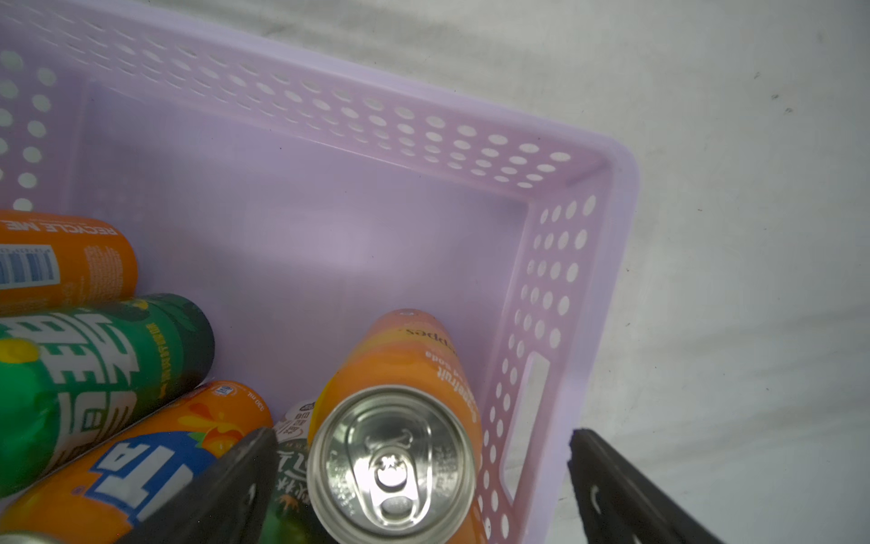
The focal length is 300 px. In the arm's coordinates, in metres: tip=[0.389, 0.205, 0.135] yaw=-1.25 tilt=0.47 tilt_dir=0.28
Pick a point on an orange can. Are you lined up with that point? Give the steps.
Orange can: pixel (68, 261)
Going straight down, the gripper lands at: (424, 442)
Gap right in the picture ≈ -0.188 m
Gap up in the picture ≈ 0.055 m
Picture right, in the arm's axes = (cos(yaw), sin(yaw)) = (cos(-1.25), sin(-1.25)) = (0.315, -0.949)
Picture up, in the arm's axes = (-sin(yaw), cos(yaw)) = (0.949, 0.315)
Move = gap right × picture right + gap up × picture up = -0.188 × (0.315, -0.949) + 0.055 × (0.949, 0.315) = (-0.007, 0.196) m
Target = tip + move = (0.389, 0.205) + (-0.007, 0.196) = (0.382, 0.401) m
Distance to move = √((-0.007)² + 0.196²) = 0.196 m
Lined up (within 0.02 m)? 0.196 ≥ 0.02, so no
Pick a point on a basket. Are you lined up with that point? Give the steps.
Basket: pixel (315, 193)
Going straight down, the gripper lands at: (424, 442)
Gap right in the picture ≈ -0.070 m
Gap up in the picture ≈ 0.099 m
Picture right, in the arm's axes = (cos(yaw), sin(yaw)) = (cos(-1.25), sin(-1.25)) = (0.315, -0.949)
Picture up, in the arm's axes = (-sin(yaw), cos(yaw)) = (0.949, 0.315)
Move = gap right × picture right + gap up × picture up = -0.070 × (0.315, -0.949) + 0.099 × (0.949, 0.315) = (0.072, 0.098) m
Target = tip + move = (0.389, 0.205) + (0.072, 0.098) = (0.461, 0.303) m
Distance to move = √(0.072² + 0.098²) = 0.122 m
Lined up (within 0.02 m)? 0.122 ≥ 0.02, so no
